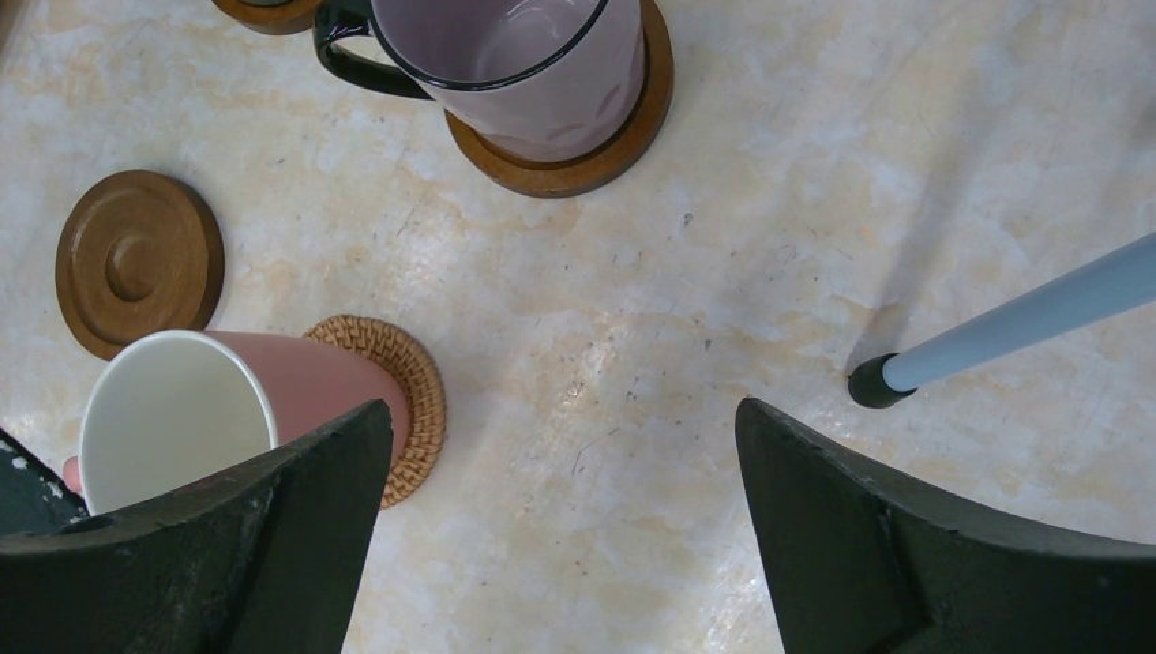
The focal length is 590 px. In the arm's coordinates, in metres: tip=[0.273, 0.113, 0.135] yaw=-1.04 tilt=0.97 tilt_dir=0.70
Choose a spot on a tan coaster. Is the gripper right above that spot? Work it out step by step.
Tan coaster: at (409, 395)
Where the gripper would land: (630, 398)
Offset right in the picture ~ -0.107 m
Offset up in the picture ~ 0.000 m
Picture right, in the arm's axes = (cos(yaw), sin(yaw)) = (cos(-1.04), sin(-1.04)) = (0.506, -0.862)
Picture up, in the arm's axes = (-sin(yaw), cos(yaw)) = (0.862, 0.506)
Move = offset right * picture right + offset up * picture up = -0.107 * (0.506, -0.862) + 0.000 * (0.862, 0.506) = (-0.054, 0.092) m
New position = tip + move = (0.273, 0.113) + (-0.054, 0.092) = (0.219, 0.205) m
Length of the move = sqrt((-0.054)**2 + 0.092**2) = 0.107 m
Lined up (within 0.02 m)? 0.107 >= 0.02, so no
